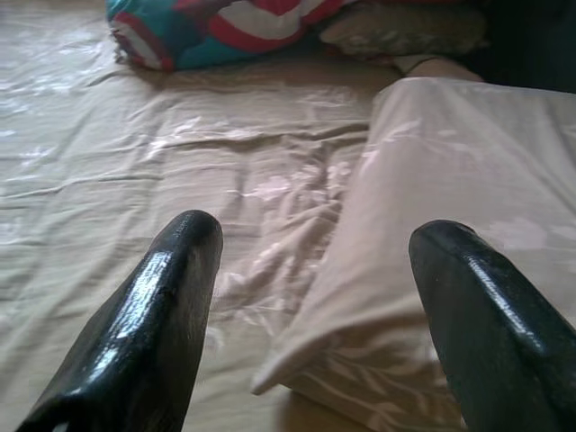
**Question:** More than 30 centimeters between the camera and pixel <169, 157>?
[a] No [b] Yes
**Answer:** [b] Yes

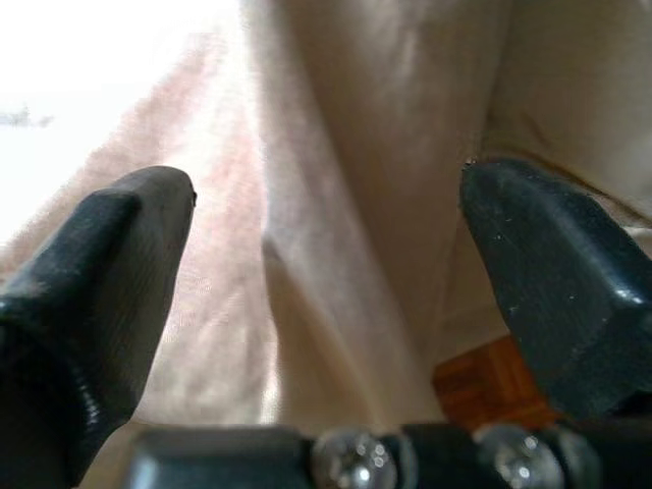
**Question:** More than 5 centimeters between the camera and pixel <74, 156>?
[a] No [b] Yes
**Answer:** [b] Yes

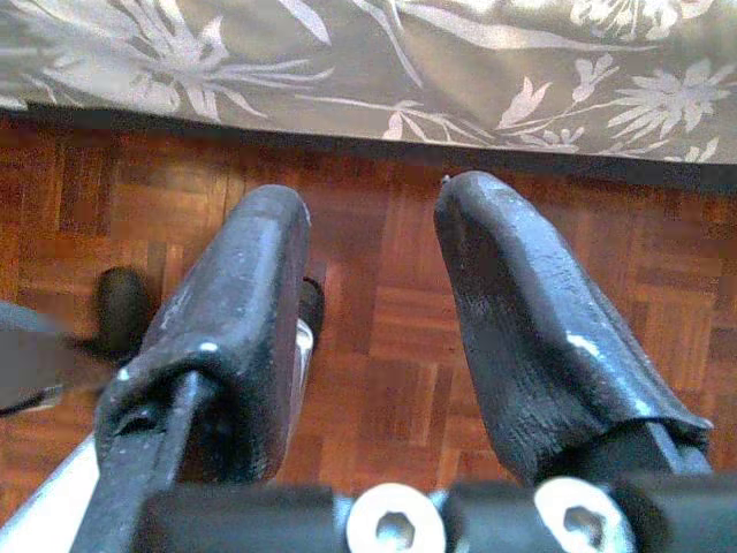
**Question:** More than 20 centimeters between the camera and pixel <559, 136>?
[a] No [b] Yes
**Answer:** [b] Yes

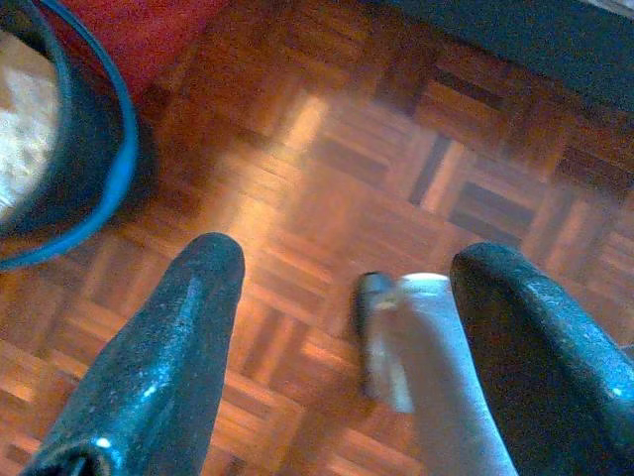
**Question:** More than 30 centimeters between the camera and pixel <17, 356>?
[a] No [b] Yes
**Answer:** [b] Yes

